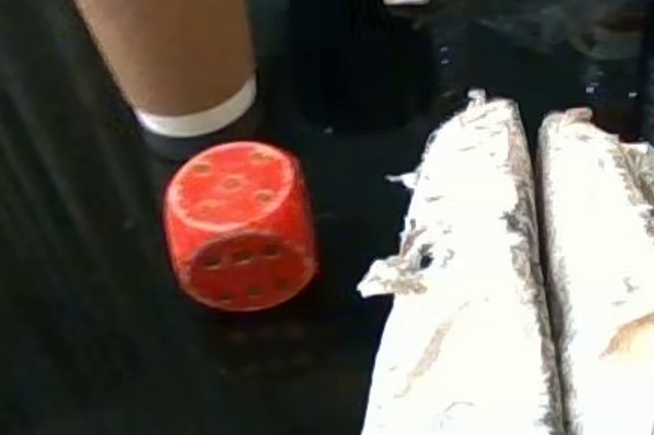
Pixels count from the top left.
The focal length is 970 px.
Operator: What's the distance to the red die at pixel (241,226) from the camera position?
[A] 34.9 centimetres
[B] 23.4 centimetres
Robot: A
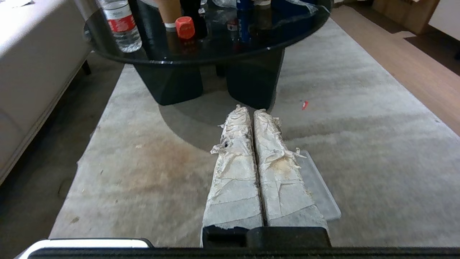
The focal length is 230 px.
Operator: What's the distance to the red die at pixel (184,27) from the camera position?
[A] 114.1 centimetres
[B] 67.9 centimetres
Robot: B
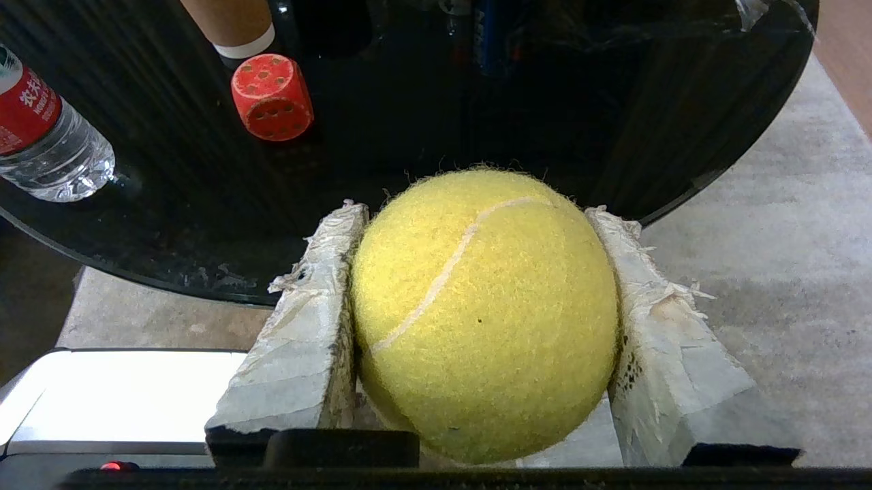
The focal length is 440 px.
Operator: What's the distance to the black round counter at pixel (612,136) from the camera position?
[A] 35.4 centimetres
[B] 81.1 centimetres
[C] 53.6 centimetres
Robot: A
